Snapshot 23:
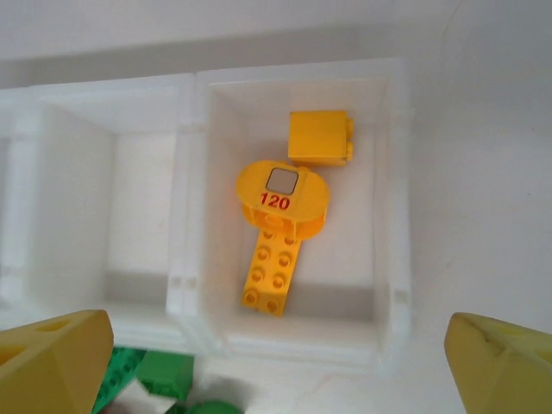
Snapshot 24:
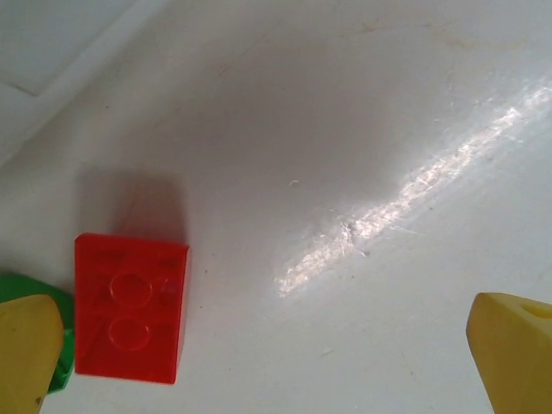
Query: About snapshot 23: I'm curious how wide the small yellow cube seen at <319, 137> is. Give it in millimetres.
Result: 43mm
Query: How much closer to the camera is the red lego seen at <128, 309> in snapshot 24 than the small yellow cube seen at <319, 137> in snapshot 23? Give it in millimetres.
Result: 105mm
